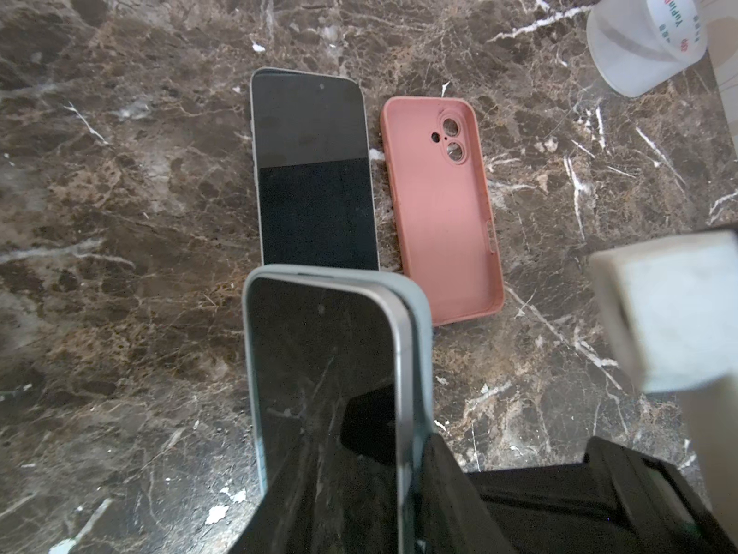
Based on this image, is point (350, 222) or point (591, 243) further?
point (591, 243)

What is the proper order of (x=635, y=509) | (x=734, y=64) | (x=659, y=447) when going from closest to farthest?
(x=635, y=509) → (x=659, y=447) → (x=734, y=64)

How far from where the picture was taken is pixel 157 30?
177 mm

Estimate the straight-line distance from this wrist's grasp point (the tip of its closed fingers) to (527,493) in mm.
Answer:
51

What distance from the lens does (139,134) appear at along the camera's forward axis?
0.551 ft

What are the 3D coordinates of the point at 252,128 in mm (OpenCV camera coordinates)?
(-69, -82, 182)

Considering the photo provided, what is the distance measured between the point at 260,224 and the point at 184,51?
0.348 feet

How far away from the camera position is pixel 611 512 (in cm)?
8.8

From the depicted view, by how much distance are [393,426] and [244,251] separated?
13.5cm

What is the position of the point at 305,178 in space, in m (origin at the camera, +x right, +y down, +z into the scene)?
(-0.039, -0.056, 0.188)

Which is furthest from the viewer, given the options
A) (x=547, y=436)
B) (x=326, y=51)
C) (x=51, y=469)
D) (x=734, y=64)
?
(x=734, y=64)

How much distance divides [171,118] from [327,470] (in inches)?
7.40

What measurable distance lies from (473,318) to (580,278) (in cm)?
11.9

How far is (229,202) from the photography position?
0.18 meters

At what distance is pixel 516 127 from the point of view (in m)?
0.26

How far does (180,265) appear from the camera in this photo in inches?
6.59

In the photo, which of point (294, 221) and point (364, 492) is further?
point (294, 221)

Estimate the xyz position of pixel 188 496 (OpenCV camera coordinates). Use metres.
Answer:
(-0.092, 0.104, 0.157)

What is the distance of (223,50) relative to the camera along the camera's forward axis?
0.19m

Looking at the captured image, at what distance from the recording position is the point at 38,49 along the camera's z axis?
15.7 cm

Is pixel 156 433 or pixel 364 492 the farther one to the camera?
pixel 156 433

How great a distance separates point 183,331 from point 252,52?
6.44 inches

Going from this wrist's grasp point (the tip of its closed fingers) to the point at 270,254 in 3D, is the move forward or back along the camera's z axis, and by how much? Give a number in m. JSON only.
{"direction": "forward", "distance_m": 0.081}

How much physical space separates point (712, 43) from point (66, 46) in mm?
712

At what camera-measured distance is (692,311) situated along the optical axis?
6.2 centimetres

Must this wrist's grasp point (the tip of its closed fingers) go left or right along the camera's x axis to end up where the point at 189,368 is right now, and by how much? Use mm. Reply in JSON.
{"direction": "left", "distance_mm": 95}

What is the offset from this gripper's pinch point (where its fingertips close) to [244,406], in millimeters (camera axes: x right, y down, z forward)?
(-68, 16, 75)
